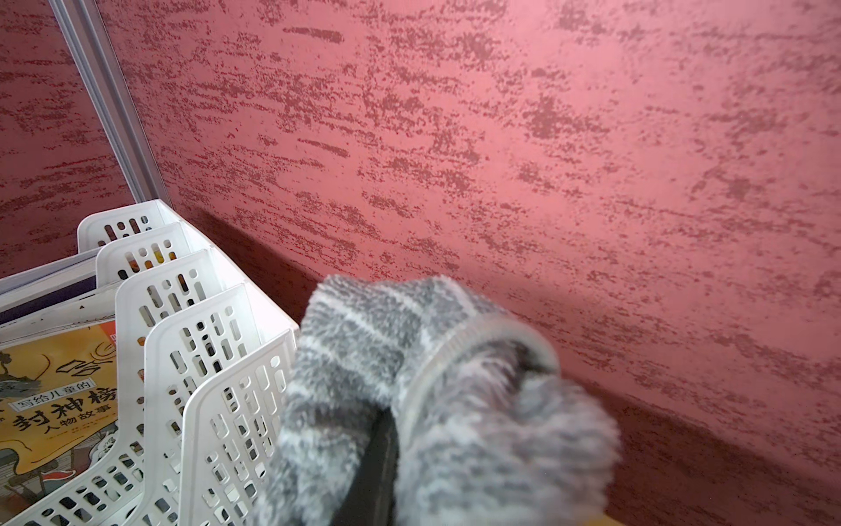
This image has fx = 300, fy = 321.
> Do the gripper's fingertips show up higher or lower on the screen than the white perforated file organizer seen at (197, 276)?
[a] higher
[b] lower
b
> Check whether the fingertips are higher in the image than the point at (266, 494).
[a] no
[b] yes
b
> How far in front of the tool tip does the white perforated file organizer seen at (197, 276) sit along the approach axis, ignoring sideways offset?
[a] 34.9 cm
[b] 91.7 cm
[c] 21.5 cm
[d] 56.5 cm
c
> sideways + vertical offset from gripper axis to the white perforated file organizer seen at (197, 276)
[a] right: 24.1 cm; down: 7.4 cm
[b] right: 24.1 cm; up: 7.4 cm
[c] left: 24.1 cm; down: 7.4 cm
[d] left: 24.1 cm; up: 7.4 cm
c
